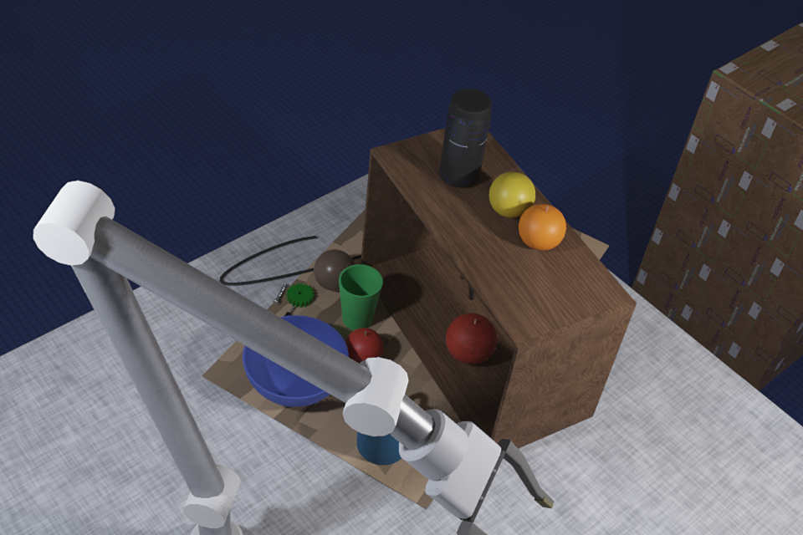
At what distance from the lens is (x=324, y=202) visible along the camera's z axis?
74.75 inches

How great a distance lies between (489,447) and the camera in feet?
3.738

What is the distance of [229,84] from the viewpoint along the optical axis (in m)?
3.535

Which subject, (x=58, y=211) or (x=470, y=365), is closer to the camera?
(x=58, y=211)

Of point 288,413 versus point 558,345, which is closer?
point 558,345

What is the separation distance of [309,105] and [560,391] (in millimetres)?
2190

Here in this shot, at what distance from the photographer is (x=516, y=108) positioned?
358.5cm

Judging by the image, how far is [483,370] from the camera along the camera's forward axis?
65.21 inches

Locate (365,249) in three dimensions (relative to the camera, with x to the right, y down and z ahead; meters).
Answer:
(-0.061, -0.030, 1.749)

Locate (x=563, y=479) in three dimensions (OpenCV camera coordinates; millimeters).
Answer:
(240, 315, 1542)

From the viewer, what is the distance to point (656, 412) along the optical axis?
164.0 centimetres

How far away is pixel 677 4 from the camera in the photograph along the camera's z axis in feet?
13.541

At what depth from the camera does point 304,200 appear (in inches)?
125.33

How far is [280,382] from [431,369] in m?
0.238

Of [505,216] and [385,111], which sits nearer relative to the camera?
[505,216]

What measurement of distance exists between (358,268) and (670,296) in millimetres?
1484

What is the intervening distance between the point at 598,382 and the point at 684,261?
1.356 metres
